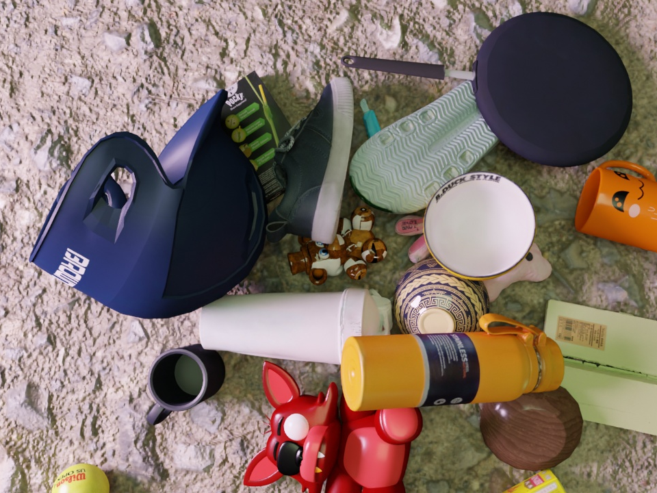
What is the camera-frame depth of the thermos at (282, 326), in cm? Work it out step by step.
Edges: (198, 335), (391, 324)
Real size across the view: about 22.9 cm
Size in pixels = sqrt((391 - 198)^2 + (335 - 324)^2) = 193 px
Focal length: about 630 px
Distance = focal length * real size / size in pixels = 630 * 22.9 / 193 = 74.8 cm
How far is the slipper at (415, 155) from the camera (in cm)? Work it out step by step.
Edges: (358, 193), (485, 121)
Real size across the view: about 17.6 cm
Size in pixels = sqrt((485 - 358)^2 + (193 - 121)^2) = 146 px
Distance = focal length * real size / size in pixels = 630 * 17.6 / 146 = 75.9 cm
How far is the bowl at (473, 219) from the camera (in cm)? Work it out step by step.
Edges: (424, 226), (535, 226)
Real size across the view: about 12.3 cm
Size in pixels = 535 - 424 = 111 px
Distance = focal length * real size / size in pixels = 630 * 12.3 / 111 = 69.8 cm
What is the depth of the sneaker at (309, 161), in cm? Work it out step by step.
Edges: (335, 77), (315, 241)
Real size across the view: about 19.1 cm
Size in pixels = sqrt((335 - 315)^2 + (241 - 77)^2) = 165 px
Distance = focal length * real size / size in pixels = 630 * 19.1 / 165 = 72.9 cm
